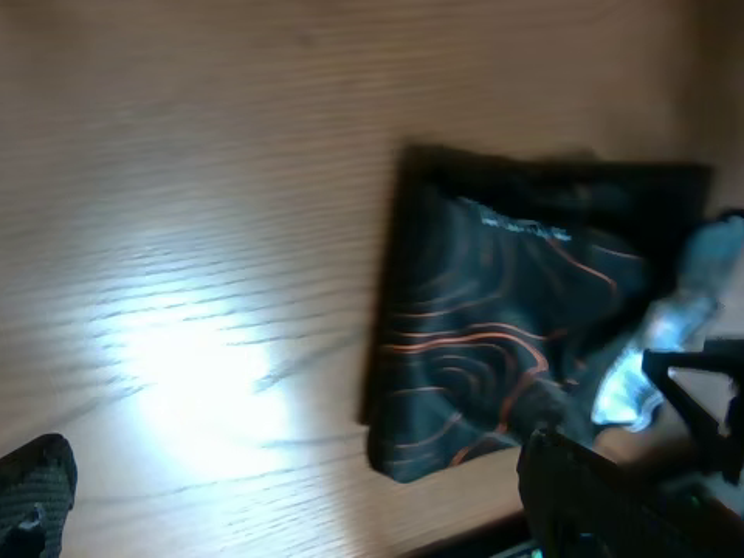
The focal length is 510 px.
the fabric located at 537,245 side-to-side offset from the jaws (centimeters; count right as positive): 12.6
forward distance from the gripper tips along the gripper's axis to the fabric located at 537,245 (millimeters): 175
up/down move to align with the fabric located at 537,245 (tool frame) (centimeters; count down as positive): 2.8
